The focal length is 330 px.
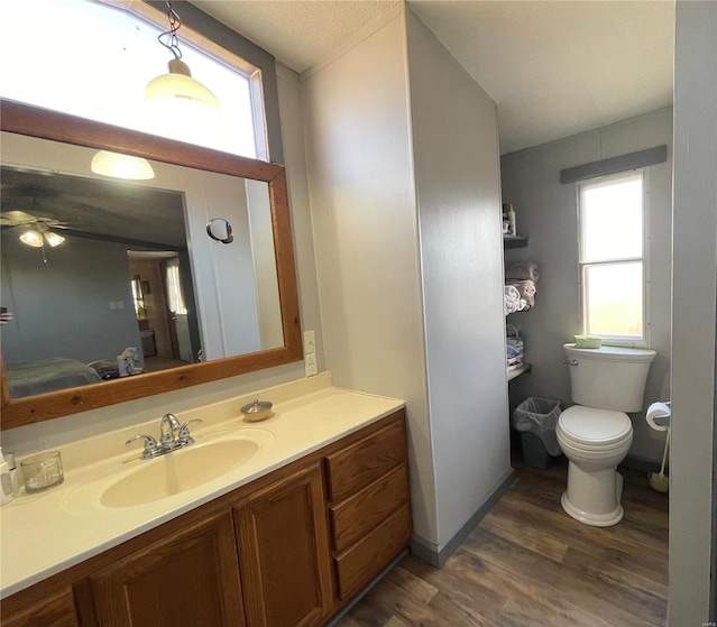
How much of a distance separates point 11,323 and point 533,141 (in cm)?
307

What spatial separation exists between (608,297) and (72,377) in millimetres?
3019

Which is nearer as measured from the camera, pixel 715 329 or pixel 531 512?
pixel 715 329

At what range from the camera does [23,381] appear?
1025mm

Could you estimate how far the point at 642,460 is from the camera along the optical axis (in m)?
2.25

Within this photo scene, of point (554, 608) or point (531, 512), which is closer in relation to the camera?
point (554, 608)

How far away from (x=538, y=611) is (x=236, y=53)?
2671 mm

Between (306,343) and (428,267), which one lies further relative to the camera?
(306,343)

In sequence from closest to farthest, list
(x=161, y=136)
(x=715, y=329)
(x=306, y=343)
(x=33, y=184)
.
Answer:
1. (x=715, y=329)
2. (x=33, y=184)
3. (x=161, y=136)
4. (x=306, y=343)

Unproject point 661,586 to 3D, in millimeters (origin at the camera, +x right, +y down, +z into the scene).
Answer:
(1290, 1160, 1407)

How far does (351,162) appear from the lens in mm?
1579

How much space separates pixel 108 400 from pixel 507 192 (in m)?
2.87

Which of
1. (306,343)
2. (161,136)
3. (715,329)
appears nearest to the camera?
(715,329)

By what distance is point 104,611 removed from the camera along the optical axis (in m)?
0.77

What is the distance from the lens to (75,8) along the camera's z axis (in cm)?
119

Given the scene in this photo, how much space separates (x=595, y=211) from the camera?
2.35 metres

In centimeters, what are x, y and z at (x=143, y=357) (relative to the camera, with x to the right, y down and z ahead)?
(-81, 16, 125)

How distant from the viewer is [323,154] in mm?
1686

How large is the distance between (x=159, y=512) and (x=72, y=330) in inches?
27.3

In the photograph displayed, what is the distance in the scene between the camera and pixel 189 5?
4.32 ft

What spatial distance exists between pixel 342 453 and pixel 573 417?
5.19ft

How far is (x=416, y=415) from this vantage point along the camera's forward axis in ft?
4.99

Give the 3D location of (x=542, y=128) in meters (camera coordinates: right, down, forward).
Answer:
(1.27, -1.28, 2.29)
